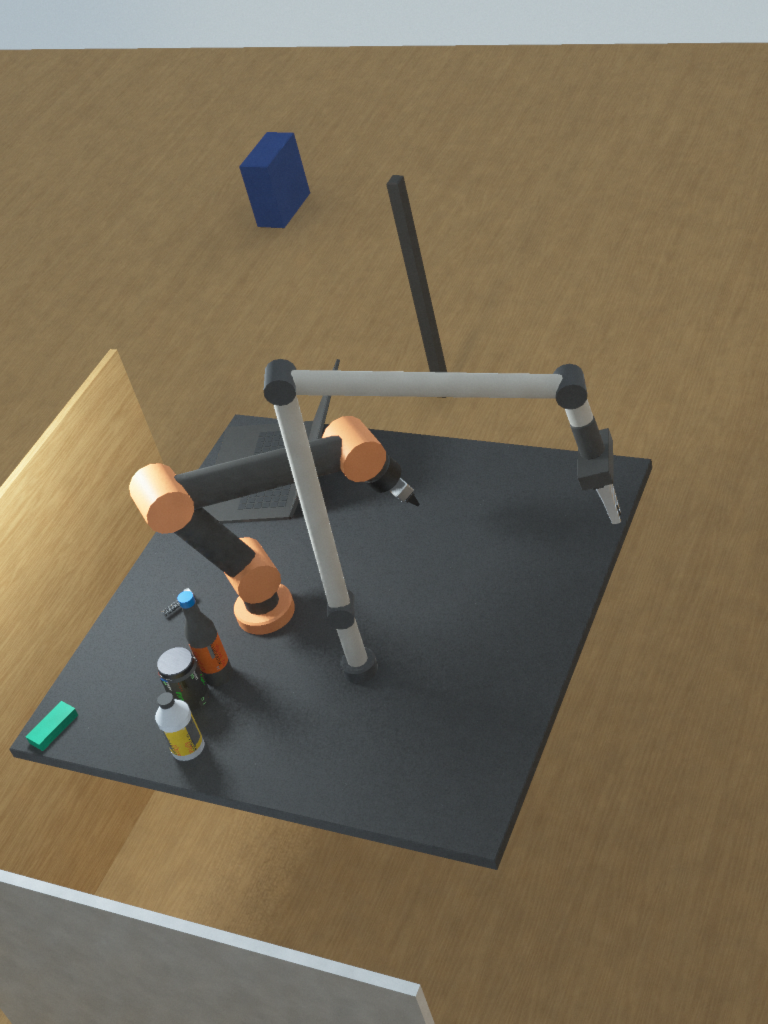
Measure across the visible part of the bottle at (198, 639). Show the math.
Real span: about 5.6 cm
Edges: (189, 644), (216, 632)
Apparent span = sqrt((216 - 189)^2 + (644 - 632)^2) = 30 px
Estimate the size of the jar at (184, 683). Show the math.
Real span: about 12.9 cm
Edges: (168, 650), (197, 708)
Apparent span = sqrt((197 - 168)^2 + (708 - 650)^2) = 65 px
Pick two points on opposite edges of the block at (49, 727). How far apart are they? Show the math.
Real span: about 10.5 cm
Edges: (33, 744), (71, 706)
Apparent span = sqrt((71 - 33)^2 + (744 - 706)^2) = 54 px
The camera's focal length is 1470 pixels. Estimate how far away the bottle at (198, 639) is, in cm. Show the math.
Distance = focal length * real span / apparent span = 1470 * 5.6 / 30 = 274.4 cm
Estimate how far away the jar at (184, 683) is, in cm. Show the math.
Distance = focal length * real span / apparent span = 1470 * 12.9 / 65 = 291.7 cm
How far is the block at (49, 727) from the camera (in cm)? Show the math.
Distance = focal length * real span / apparent span = 1470 * 10.5 / 54 = 285.8 cm
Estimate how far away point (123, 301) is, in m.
5.838
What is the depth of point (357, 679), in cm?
284.5
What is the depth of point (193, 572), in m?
3.186
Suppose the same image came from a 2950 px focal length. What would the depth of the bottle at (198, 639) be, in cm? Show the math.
Distance = focal length * real span / apparent span = 2950 * 5.6 / 30 = 550.7 cm
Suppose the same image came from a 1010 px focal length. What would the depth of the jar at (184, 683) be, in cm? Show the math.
Distance = focal length * real span / apparent span = 1010 * 12.9 / 65 = 200.4 cm
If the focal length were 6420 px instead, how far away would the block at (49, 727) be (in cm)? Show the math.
Distance = focal length * real span / apparent span = 6420 * 10.5 / 54 = 1248.3 cm
